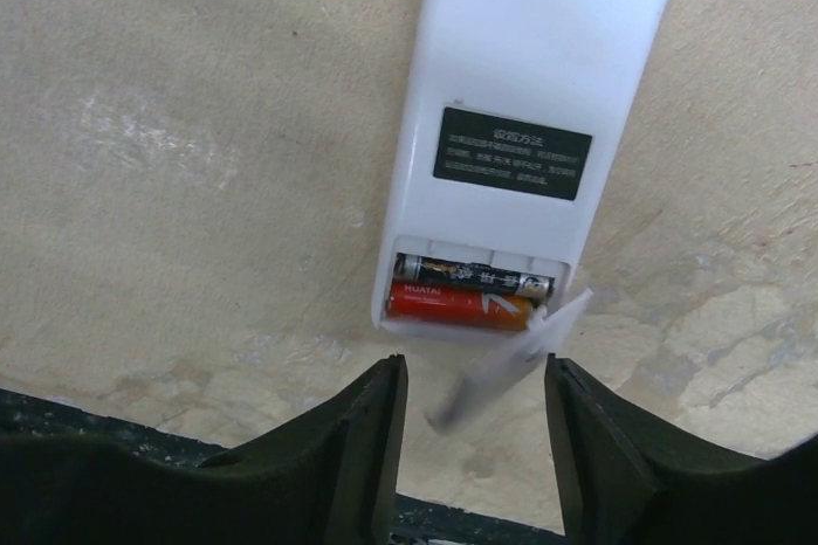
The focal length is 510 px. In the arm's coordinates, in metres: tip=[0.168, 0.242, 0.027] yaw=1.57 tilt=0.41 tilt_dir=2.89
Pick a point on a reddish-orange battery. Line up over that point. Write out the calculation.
Reddish-orange battery: pixel (438, 304)
Spot straight below the gripper: (474, 349)
Gap right in the picture ~ -0.010 m
Gap up in the picture ~ 0.017 m
Picture right, in the arm's axes = (cos(yaw), sin(yaw)) = (cos(1.57), sin(1.57)) = (0.001, 1.000)
Picture up, in the arm's axes = (-sin(yaw), cos(yaw)) = (-1.000, 0.001)
Move = gap right * picture right + gap up * picture up = -0.010 * (0.001, 1.000) + 0.017 * (-1.000, 0.001) = (-0.017, -0.010) m
Target = tip + move = (0.168, 0.242) + (-0.017, -0.010) = (0.151, 0.232) m
Distance to move = sqrt((-0.017)**2 + (-0.010)**2) = 0.01972 m
Lined up before moving (within 0.02 m)? 0.01972 < 0.02, so yes
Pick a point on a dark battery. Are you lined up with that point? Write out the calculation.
Dark battery: pixel (417, 269)
Spot straight below the gripper: (474, 349)
Gap right in the picture ~ -0.016 m
Gap up in the picture ~ 0.028 m
Picture right, in the arm's axes = (cos(yaw), sin(yaw)) = (cos(1.57), sin(1.57)) = (0.001, 1.000)
Picture up, in the arm's axes = (-sin(yaw), cos(yaw)) = (-1.000, 0.001)
Move = gap right * picture right + gap up * picture up = -0.016 * (0.001, 1.000) + 0.028 * (-1.000, 0.001) = (-0.028, -0.016) m
Target = tip + move = (0.168, 0.242) + (-0.028, -0.016) = (0.140, 0.226) m
Distance to move = sqrt((-0.028)**2 + (-0.016)**2) = 0.032 m
Lined up (within 0.02 m)? 0.032 >= 0.02, so no
